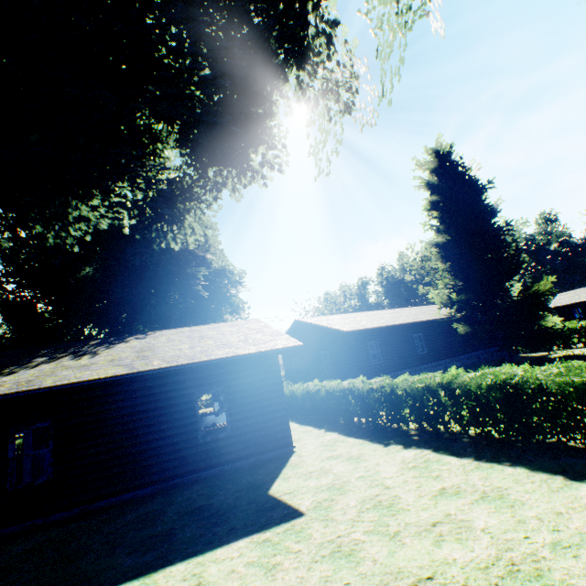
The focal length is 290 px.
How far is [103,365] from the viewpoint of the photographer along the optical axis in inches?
368

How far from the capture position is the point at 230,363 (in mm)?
10625

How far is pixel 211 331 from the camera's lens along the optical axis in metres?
13.7

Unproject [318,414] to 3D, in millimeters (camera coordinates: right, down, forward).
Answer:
(1338, 6447, 15570)

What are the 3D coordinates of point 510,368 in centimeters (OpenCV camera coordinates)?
(573, 199, 772)

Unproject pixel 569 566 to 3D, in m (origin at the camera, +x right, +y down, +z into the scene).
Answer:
(3.32, 3.29, 3.53)

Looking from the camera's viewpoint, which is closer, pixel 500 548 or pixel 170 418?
pixel 500 548

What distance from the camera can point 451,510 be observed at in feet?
16.8

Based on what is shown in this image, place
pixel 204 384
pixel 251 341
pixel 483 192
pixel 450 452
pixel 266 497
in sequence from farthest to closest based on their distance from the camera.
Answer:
pixel 483 192, pixel 251 341, pixel 204 384, pixel 450 452, pixel 266 497

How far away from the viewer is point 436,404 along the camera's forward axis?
8.93 meters

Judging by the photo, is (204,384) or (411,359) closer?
(204,384)

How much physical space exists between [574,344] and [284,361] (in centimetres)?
2561

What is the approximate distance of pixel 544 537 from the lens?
160 inches

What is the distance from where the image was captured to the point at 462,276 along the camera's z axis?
23.5 m

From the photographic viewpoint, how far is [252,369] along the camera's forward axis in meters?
10.8

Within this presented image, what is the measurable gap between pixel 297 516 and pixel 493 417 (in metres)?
5.57

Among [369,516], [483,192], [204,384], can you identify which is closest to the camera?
[369,516]

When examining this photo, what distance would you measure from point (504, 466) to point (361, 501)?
3228 mm

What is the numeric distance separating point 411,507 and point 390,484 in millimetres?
1101

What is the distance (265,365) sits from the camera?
432 inches

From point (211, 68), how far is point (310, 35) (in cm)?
349

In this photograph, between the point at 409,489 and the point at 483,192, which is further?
the point at 483,192

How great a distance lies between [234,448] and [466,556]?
7.49 metres
